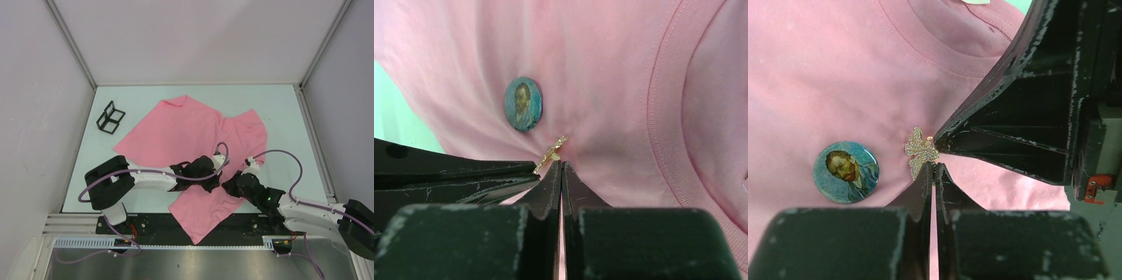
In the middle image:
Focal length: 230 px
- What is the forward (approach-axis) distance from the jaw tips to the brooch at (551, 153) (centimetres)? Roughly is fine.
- The brooch at (551, 153) lies ahead of the gripper tips, along the gripper axis, by 2 cm.
